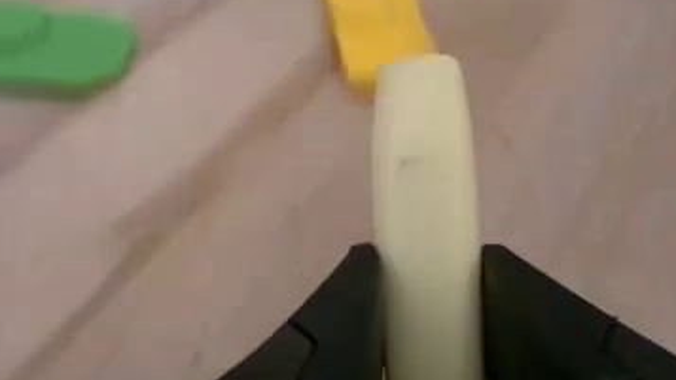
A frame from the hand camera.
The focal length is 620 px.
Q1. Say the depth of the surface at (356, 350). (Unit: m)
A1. Somewhere near 0.069m.

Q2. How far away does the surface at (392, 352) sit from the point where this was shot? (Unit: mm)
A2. The depth is 94mm.

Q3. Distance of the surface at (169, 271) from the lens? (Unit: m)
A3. I'd estimate 0.147m.

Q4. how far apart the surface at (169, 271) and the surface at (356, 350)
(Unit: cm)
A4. Just about 8.8cm.

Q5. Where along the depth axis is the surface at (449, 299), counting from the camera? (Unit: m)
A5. Maybe 0.093m.

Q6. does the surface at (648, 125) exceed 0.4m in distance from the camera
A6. no

